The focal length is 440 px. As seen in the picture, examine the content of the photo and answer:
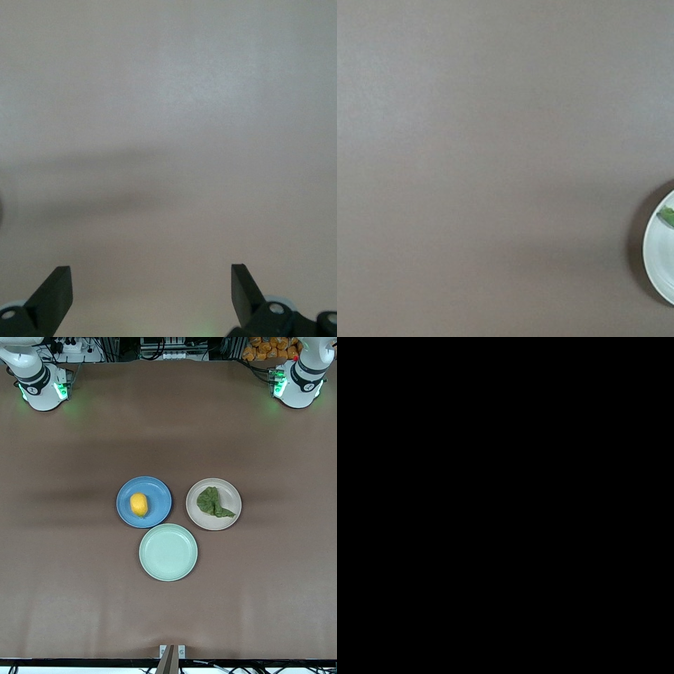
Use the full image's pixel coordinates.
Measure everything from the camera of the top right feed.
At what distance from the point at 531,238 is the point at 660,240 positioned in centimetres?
18.1

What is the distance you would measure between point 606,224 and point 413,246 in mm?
276

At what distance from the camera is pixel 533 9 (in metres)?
0.594

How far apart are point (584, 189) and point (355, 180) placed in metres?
0.323

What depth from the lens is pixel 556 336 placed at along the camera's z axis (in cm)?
63.7

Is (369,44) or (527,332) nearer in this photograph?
(369,44)

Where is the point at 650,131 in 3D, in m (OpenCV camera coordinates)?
(0.197, -0.049, 0.620)

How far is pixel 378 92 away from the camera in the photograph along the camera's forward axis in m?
0.587

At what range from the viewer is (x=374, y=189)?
59.8 centimetres

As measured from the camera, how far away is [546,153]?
61.2 centimetres

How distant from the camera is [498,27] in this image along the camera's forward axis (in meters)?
0.593

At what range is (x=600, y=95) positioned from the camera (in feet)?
2.003

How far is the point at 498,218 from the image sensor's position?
615 millimetres

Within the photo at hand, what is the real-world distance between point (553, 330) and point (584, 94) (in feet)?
1.122

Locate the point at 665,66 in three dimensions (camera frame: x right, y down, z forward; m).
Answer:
(0.213, -0.135, 0.614)

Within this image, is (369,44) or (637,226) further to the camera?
(637,226)

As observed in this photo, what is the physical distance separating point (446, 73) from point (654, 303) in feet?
1.458

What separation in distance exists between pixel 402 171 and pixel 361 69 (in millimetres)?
150

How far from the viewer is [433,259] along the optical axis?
613 mm

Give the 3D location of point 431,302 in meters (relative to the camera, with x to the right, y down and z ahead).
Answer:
(-0.109, 0.197, 0.618)
